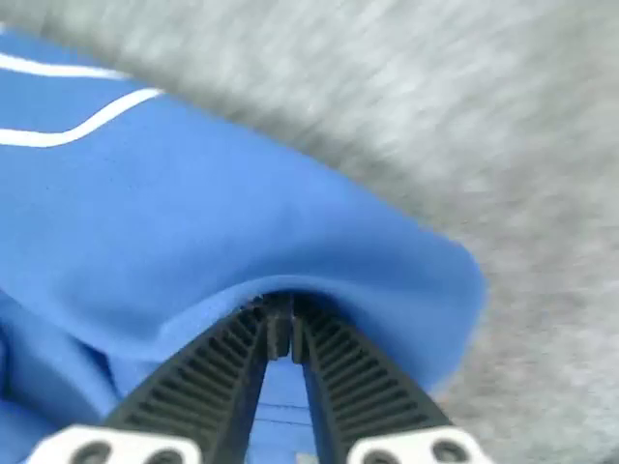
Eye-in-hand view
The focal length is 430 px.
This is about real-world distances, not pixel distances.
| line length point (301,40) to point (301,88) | 1.5 centimetres. |
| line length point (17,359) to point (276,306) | 9.1 centimetres. |
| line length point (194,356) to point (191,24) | 10.1 centimetres. |
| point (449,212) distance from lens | 16.0 centimetres. |
